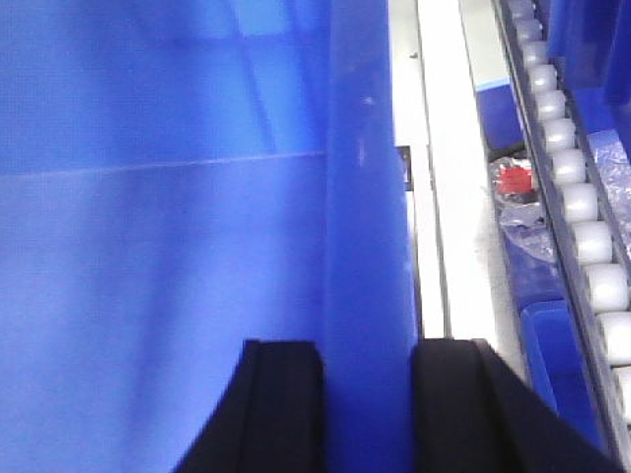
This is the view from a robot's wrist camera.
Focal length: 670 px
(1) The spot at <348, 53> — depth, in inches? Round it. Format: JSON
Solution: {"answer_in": 7}
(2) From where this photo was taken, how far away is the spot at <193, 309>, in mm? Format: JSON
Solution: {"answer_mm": 307}
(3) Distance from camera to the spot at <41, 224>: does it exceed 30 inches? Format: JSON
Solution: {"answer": false}
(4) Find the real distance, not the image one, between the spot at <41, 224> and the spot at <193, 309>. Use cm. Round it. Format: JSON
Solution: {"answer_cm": 10}
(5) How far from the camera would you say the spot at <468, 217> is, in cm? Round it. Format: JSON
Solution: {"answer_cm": 42}
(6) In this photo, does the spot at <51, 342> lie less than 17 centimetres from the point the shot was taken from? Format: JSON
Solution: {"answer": false}
